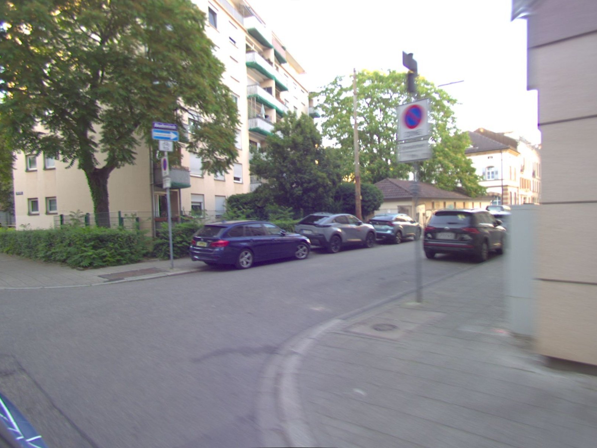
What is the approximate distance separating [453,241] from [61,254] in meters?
12.6

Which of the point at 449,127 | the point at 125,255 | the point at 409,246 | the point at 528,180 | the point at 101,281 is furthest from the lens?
the point at 528,180

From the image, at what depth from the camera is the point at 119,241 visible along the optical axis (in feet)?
39.9

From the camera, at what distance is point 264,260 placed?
1197cm

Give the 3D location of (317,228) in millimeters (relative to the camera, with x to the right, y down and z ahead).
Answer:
(772, 182, 15044)

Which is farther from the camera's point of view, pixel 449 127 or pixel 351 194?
pixel 351 194

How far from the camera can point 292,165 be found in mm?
20477

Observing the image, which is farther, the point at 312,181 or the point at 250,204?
the point at 250,204

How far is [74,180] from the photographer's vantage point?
22.9 meters

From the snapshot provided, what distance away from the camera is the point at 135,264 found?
1258cm

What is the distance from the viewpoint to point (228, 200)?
29311 millimetres

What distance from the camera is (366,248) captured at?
17189mm

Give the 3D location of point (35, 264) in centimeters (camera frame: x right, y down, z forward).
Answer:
(-936, 141, 1322)

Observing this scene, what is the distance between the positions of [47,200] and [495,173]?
53.3 metres

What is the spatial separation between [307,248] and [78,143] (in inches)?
382

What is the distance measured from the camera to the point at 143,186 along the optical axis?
21.2m

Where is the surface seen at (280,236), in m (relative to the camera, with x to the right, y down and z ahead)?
(-0.59, 0.39, 12.52)

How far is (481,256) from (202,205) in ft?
64.5

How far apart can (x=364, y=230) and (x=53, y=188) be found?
64.8 ft

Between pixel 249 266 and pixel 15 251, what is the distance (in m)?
12.4

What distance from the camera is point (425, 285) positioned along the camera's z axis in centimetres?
843

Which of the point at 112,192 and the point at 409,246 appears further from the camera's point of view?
the point at 112,192

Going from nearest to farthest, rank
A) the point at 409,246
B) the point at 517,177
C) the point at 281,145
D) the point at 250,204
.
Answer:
the point at 409,246 → the point at 281,145 → the point at 250,204 → the point at 517,177
